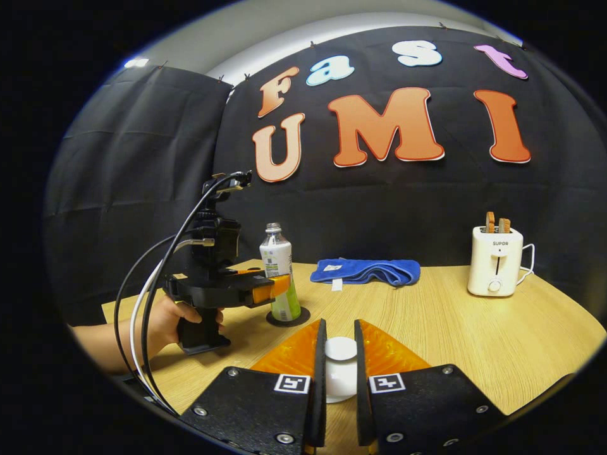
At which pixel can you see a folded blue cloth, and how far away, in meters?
[366,270], 0.528 meters

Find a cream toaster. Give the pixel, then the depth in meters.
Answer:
(496, 260), 0.256 meters

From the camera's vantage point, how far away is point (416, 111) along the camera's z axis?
1.529 ft

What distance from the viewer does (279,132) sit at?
2.603 ft

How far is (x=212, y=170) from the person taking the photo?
3.551 feet

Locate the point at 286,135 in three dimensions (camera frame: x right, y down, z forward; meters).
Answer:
(-0.087, -0.437, 0.772)

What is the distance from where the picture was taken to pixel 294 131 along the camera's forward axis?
29.28 inches

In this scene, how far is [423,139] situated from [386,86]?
29.3 centimetres

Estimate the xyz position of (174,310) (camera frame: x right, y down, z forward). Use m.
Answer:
(-0.166, 0.112, 0.193)

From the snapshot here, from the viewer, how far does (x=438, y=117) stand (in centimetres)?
42.6

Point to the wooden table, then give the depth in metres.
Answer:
[468, 328], 0.205 metres

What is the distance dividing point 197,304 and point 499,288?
0.509 m

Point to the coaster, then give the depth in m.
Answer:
(305,316), 0.369 m

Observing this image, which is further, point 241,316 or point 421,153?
point 421,153

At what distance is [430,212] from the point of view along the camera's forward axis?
1.672ft

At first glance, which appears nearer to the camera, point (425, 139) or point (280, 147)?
point (425, 139)

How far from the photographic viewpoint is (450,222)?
0.477 m

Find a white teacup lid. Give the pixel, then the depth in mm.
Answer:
[340, 348], 104 mm

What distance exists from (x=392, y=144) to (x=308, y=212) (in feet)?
1.334

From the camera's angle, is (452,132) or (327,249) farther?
(327,249)

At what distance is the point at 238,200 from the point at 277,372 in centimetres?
97.0

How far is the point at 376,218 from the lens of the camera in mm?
613
